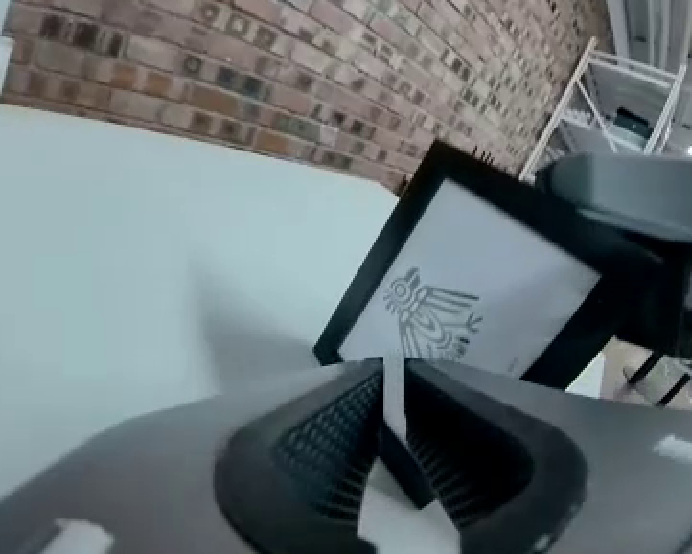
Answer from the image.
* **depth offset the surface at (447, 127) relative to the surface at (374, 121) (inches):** 6.4
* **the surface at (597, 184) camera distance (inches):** 3.2
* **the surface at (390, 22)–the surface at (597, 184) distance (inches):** 34.6
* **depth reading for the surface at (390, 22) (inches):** 24.5
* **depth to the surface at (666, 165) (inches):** 2.5
